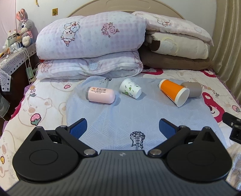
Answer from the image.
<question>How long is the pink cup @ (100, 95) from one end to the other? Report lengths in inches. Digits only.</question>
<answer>5.0</answer>
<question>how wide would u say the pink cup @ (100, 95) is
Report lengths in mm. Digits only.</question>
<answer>62</answer>
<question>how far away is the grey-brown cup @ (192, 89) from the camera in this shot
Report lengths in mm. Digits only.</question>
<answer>456</answer>
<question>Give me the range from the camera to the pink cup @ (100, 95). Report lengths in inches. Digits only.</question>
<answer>17.5</answer>
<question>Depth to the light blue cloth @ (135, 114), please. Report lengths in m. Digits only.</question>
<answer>0.430</answer>
